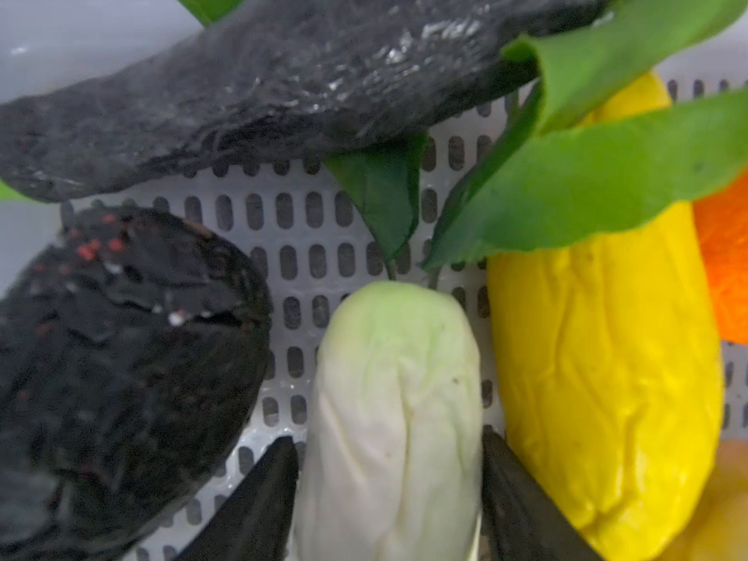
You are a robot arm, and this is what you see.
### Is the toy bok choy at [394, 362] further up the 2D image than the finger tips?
Yes.

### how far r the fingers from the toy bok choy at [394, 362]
The distance from the fingertips to the toy bok choy at [394, 362] is 4 cm.

